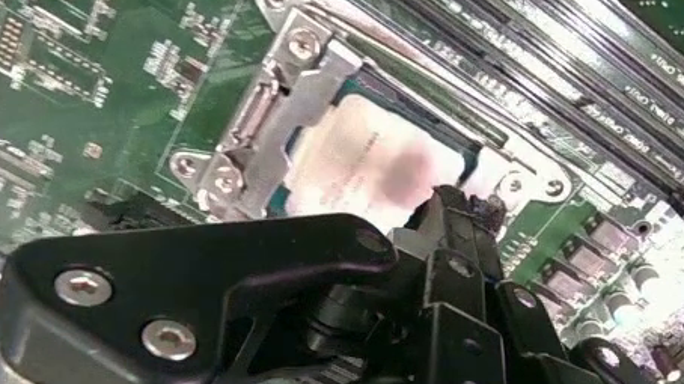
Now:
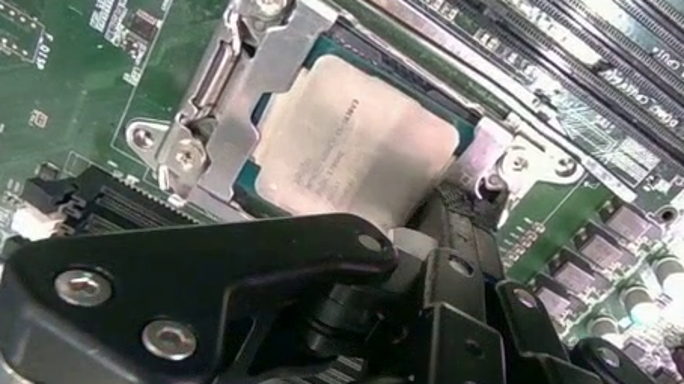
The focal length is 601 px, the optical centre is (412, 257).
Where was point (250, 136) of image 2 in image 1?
[283, 164]
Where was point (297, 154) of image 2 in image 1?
[324, 179]
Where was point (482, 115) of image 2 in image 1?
[483, 144]
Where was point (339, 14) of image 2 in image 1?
[363, 60]
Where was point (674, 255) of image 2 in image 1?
[649, 263]
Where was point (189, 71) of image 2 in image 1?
[229, 108]
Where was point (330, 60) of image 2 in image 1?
[354, 99]
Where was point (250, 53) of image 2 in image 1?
[285, 93]
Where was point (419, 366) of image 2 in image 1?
on the gripper
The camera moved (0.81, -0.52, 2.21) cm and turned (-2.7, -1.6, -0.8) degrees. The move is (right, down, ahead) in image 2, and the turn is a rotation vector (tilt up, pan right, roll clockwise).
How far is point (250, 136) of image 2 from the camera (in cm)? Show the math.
Same point in image 1: (283, 164)
Lens distortion: small
Corrected for the turn = (283, 164) rotated by (2.7, 1.6, 0.8) degrees = (301, 134)
Shift in x = 301 - 250 = 51 px
Pixels from centre = 301 - 412 = -111 px
Depth = (focal length * move right - pixels from centre * move ahead) / shift = (601 * 0.81 - (-111) * 2.21) / 51 = (486.81 - (-245.31)) / 51 = 732.12 / 51 = 14.4 cm
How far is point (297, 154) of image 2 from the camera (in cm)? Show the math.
Same point in image 1: (324, 179)
Lens distortion: small
Corrected for the turn = (324, 179) rotated by (2.7, 1.6, 0.8) degrees = (342, 149)
Shift in x = 342 - 297 = 45 px
Pixels from centre = 342 - 412 = -70 px
Depth = (focal length * move right - pixels from centre * move ahead) / shift = (601 * 0.81 - (-70) * 2.21) / 45 = (486.81 - (-154.7)) / 45 = 641.51 / 45 = 14.3 cm
